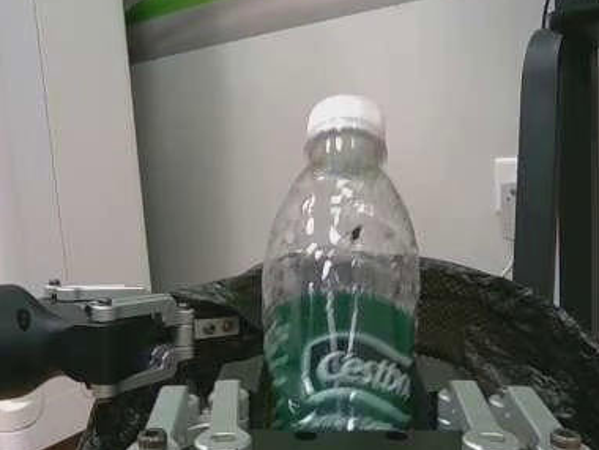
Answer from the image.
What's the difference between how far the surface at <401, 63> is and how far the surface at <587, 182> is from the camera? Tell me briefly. 10.3 inches behind.
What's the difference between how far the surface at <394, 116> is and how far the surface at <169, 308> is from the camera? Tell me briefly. 29.5 inches behind.
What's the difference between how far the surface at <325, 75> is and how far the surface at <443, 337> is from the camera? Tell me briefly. 30.1 inches behind.
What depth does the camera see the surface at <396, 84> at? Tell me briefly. Roughly 40.0 inches from the viewpoint.
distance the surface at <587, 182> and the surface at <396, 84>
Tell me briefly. Approximately 14.9 inches.
